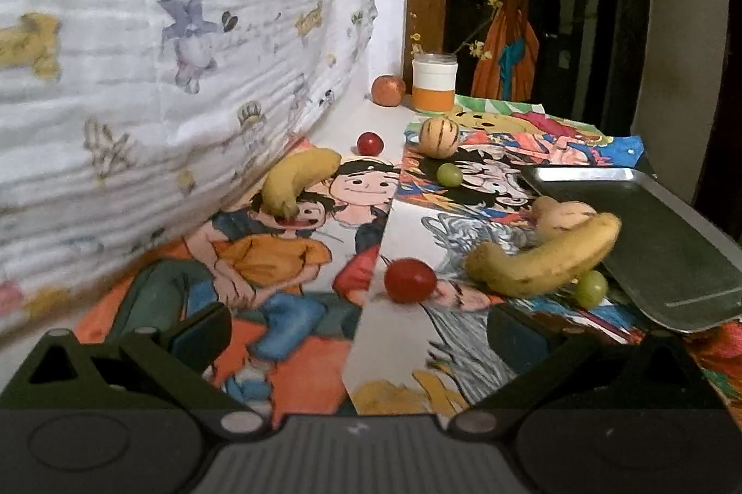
1. Let me know the depth of the green grape seen at (590, 292).
9.1 in
2. To grasp the reddish round fruit seen at (410, 282), what opening width is needed?
1.2 in
